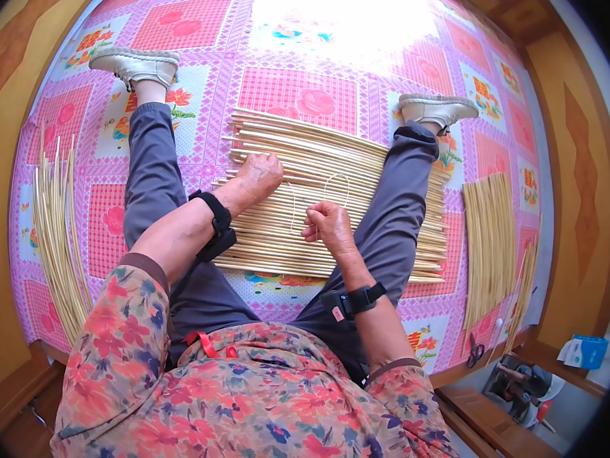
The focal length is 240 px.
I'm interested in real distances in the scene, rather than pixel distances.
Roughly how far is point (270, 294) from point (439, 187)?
1.737 ft

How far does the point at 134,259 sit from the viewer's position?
0.192 meters

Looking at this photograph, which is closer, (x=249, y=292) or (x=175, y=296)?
(x=175, y=296)

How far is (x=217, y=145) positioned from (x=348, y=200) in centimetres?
32.0

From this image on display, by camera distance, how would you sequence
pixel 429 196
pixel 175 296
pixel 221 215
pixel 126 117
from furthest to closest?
pixel 429 196
pixel 126 117
pixel 175 296
pixel 221 215

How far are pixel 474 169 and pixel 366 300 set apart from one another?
0.641 m

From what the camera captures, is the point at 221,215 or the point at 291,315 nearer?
the point at 221,215

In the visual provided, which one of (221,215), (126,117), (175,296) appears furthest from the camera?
(126,117)

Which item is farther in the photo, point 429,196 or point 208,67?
point 429,196

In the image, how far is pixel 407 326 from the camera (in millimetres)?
585

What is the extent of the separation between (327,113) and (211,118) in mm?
273

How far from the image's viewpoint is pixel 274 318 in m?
0.512

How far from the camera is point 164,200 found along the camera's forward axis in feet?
1.194

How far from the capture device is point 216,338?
14.02 inches

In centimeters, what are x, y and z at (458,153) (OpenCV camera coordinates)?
(49.5, -23.6, 60.5)

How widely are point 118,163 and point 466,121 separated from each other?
106.3 centimetres

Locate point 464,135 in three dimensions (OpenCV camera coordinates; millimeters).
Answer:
(542, -308, 609)

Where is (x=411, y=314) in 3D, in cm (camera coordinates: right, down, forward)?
(30.0, 23.6, 57.9)

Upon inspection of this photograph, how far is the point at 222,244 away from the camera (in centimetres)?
35.3

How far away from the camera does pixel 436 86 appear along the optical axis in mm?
575

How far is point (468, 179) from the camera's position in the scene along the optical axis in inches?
24.34

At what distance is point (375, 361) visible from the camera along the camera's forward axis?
0.316 m

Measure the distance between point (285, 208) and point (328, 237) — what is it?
0.484 ft
